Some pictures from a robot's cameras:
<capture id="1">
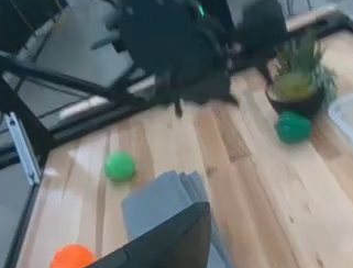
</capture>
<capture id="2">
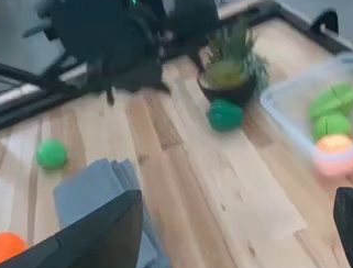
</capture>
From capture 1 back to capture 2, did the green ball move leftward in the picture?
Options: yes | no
yes
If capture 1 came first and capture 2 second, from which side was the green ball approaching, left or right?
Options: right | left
right
